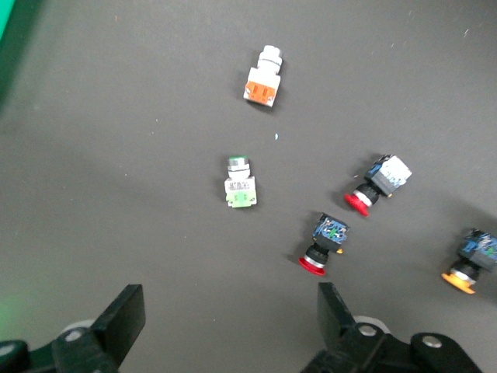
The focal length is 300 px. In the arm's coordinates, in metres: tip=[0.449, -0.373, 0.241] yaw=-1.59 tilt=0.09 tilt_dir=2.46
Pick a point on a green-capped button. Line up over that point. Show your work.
Green-capped button: pixel (240, 185)
Going straight down, the gripper lands at: (253, 206)
Offset right in the picture ≈ -0.015 m
Offset up in the picture ≈ 0.033 m
Picture right, in the arm's axes = (cos(yaw), sin(yaw)) = (cos(-1.59), sin(-1.59)) = (-0.019, -1.000)
Picture up, in the arm's axes = (-sin(yaw), cos(yaw)) = (1.000, -0.019)
Move = offset right * picture right + offset up * picture up = -0.015 * (-0.019, -1.000) + 0.033 * (1.000, -0.019) = (0.033, 0.014) m
Target = tip + move = (0.449, -0.373) + (0.033, 0.014) = (0.482, -0.359) m
Distance to move = sqrt(0.033^2 + 0.014^2) = 0.036 m
Lined up already (within 0.02 m)? 0.036 >= 0.02, so no
